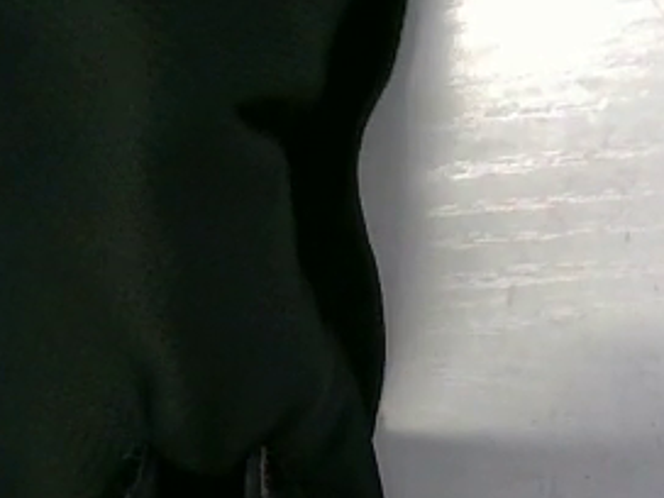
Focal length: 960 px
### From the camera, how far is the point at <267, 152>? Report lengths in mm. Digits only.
134

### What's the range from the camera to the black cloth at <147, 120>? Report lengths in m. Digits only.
0.13

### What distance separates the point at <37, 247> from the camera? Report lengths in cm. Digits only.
14

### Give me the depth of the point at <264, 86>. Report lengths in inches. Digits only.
5

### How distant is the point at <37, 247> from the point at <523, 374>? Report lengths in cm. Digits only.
7

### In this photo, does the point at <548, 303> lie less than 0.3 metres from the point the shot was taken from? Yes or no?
yes

